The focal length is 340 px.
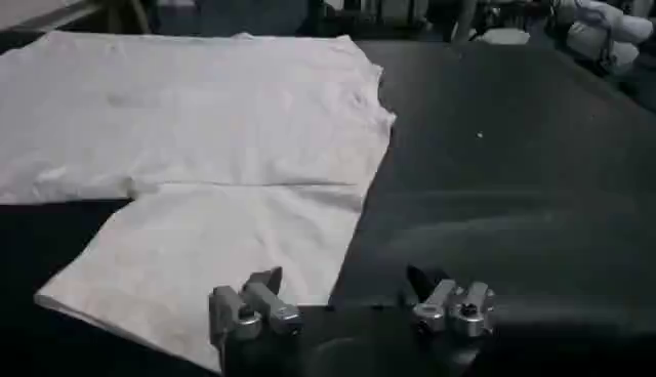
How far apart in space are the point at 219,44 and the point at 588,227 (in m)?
0.63

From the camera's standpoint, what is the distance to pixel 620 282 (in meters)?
0.25

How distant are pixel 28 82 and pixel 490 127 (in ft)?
2.20

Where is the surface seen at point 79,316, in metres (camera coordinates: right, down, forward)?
(-0.168, 0.083, 0.221)

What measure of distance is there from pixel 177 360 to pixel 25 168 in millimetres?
285

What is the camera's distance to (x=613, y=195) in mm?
331

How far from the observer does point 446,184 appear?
13.58 inches

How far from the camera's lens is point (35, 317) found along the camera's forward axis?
22.4 cm

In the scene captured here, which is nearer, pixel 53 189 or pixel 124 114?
pixel 53 189

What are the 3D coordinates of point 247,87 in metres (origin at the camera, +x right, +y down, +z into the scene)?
(-0.122, -0.154, 0.490)

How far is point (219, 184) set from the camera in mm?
320

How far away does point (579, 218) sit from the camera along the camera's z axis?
1.005 ft

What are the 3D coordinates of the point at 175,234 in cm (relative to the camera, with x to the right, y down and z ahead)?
(-12.6, 3.4, 27.0)

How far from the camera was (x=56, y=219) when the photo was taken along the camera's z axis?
0.959 ft

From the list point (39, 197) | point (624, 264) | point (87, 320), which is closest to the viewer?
point (87, 320)

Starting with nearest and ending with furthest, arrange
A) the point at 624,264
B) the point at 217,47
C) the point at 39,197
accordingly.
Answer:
the point at 624,264
the point at 39,197
the point at 217,47

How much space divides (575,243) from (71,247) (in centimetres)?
42.2

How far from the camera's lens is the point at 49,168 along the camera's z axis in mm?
337

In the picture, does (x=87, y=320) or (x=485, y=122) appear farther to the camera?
(x=485, y=122)

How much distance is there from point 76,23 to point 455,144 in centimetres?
116.4

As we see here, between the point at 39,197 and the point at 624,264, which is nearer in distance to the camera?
the point at 624,264

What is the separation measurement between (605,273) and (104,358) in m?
0.36

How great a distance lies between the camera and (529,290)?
243 mm
